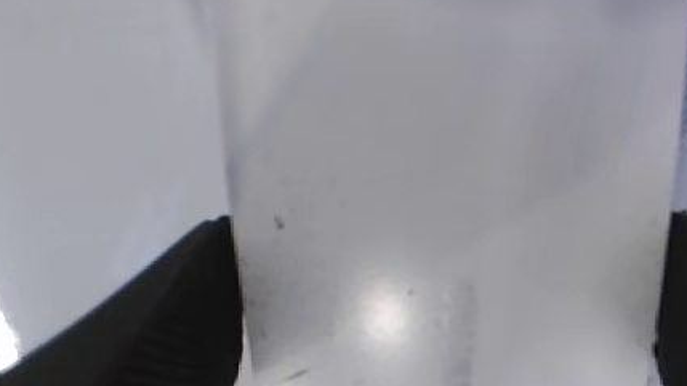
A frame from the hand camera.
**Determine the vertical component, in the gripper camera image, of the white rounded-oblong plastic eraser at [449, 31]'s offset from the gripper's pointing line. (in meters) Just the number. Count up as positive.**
0.039

